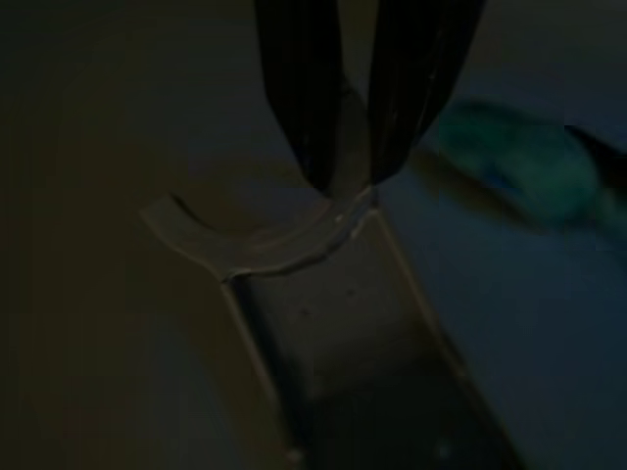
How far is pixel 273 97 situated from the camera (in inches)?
3.00

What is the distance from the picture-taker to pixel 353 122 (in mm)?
89

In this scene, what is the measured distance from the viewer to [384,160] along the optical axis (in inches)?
3.33

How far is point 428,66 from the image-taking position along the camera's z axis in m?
0.068

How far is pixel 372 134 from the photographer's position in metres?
0.081

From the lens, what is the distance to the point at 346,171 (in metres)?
0.092

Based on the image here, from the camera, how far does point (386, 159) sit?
0.278ft

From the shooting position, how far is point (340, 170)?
9.2cm

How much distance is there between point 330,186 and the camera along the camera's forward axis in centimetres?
9.5
